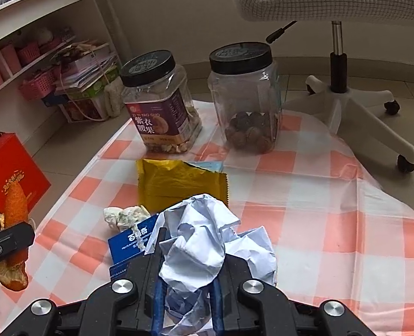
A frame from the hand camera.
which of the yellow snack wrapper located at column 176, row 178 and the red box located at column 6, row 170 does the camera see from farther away The red box
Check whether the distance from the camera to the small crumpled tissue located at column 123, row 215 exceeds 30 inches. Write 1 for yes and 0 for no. 0
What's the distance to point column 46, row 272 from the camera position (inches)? 13.1 inches
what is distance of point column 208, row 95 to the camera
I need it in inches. 46.8 inches
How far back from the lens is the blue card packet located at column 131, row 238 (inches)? 12.8 inches
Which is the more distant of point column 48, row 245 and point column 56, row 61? Point column 56, row 61
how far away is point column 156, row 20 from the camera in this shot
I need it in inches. 46.1 inches
